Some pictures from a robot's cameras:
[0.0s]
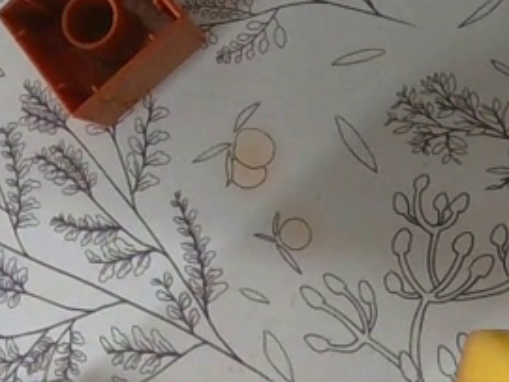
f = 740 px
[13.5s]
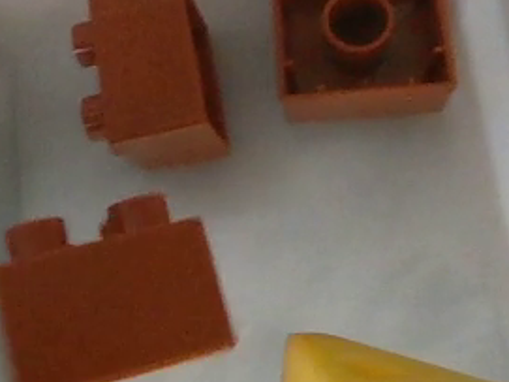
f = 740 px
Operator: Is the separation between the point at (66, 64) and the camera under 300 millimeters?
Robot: yes
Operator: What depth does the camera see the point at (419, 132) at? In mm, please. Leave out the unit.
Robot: 161
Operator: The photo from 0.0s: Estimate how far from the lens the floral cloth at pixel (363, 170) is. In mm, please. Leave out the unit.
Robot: 161
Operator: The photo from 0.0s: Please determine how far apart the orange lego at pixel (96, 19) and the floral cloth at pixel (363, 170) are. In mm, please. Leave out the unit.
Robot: 66
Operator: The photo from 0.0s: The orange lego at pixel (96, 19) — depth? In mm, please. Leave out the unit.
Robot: 159
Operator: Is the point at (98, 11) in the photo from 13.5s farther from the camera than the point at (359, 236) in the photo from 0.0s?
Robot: no
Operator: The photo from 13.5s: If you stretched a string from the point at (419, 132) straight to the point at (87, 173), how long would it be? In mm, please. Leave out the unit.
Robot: 73
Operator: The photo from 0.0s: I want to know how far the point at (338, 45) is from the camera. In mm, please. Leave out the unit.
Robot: 163
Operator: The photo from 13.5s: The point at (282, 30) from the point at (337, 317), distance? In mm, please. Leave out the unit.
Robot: 59
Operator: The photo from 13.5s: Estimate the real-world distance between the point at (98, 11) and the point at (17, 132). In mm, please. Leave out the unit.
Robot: 44
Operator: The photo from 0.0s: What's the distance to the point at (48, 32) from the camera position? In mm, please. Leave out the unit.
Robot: 158
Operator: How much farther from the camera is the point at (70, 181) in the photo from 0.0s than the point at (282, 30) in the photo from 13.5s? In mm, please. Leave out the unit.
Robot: 31
